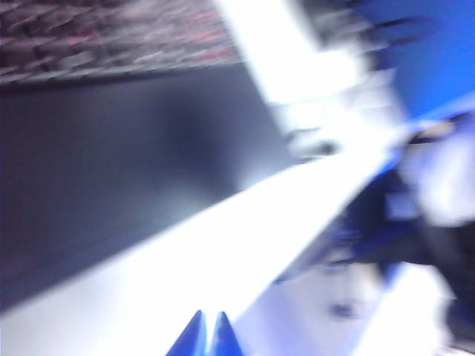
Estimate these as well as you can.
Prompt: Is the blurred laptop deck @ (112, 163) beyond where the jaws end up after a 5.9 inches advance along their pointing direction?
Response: No

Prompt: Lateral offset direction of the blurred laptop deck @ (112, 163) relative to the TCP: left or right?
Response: Left

